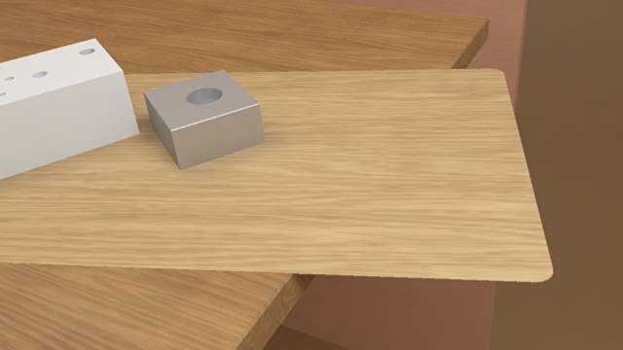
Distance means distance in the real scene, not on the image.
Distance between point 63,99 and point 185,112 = 106 mm
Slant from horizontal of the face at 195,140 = 90°
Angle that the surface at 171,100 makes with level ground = 0°
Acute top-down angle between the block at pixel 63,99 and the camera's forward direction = 63°
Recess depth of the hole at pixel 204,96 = 11 mm
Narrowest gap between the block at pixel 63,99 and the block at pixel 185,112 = 13 mm
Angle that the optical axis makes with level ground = 34°
